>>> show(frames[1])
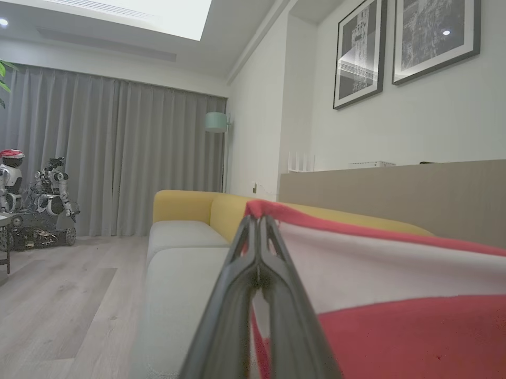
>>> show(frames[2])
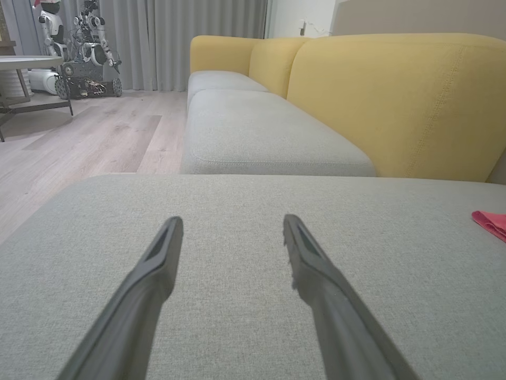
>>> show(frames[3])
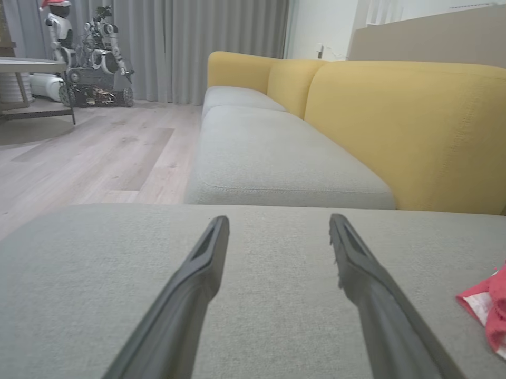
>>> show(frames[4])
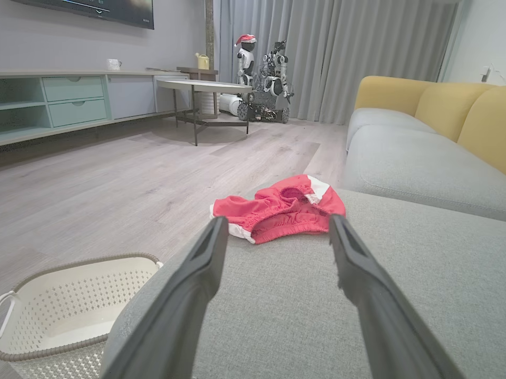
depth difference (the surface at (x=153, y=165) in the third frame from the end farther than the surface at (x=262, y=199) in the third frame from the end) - 0.94 meters.
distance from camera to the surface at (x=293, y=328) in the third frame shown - 0.23 meters.
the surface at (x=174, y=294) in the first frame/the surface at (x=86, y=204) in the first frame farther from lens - The surface at (x=86, y=204) in the first frame.
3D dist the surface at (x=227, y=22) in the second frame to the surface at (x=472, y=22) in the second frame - 3.09 meters.
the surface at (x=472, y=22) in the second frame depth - 0.86 meters.
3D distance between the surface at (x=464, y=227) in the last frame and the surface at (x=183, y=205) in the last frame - 1.07 meters.
